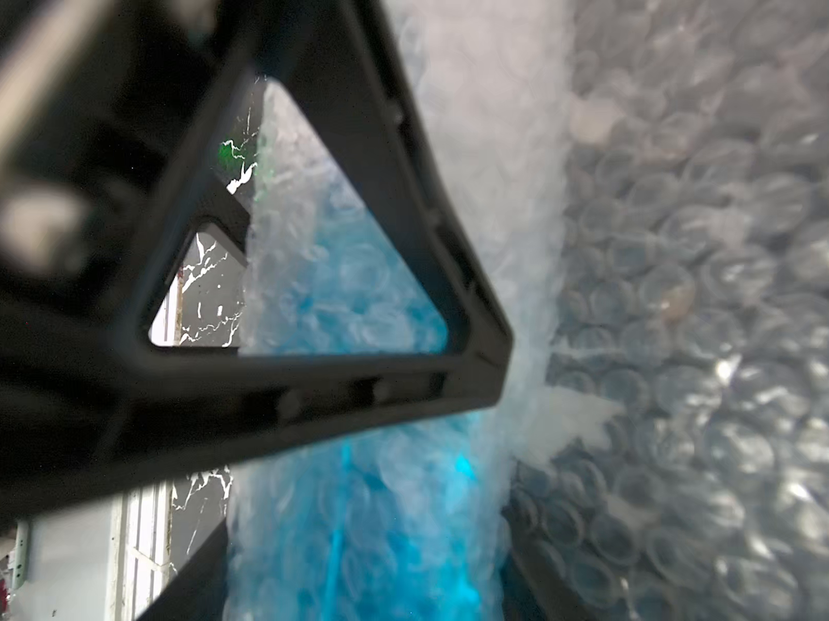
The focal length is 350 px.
the bubble wrap at pixel 716,269 offset left or right of the fingertips:
2.8 in right.
Image-frame vertical shift to point the fingers at the bubble wrap at pixel 716,269:
Up.
depth at the bubble wrap at pixel 716,269:
2.8 in.
